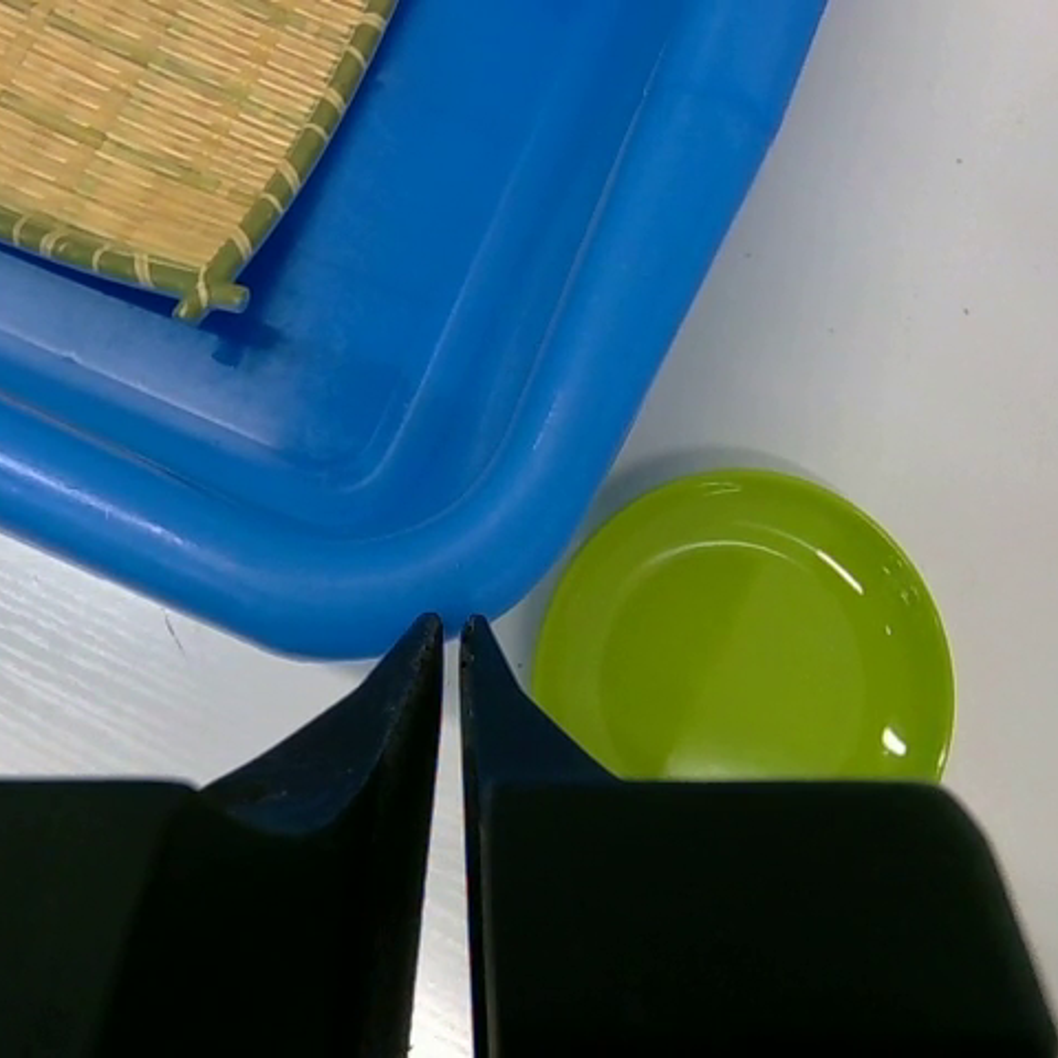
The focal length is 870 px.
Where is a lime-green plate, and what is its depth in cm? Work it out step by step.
Position in the image: (741, 629)
Edges: (545, 622), (940, 625)
Size in pixels = √((940 − 545)² + (625 − 622)²) = 395 px
Actual size ≈ 14.5 cm
Distance = focal length × actual size / size in pixels = 870 × 14.5 / 395 = 31.9 cm
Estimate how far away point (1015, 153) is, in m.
0.354
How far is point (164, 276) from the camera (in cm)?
27.2
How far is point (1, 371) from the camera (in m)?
0.286
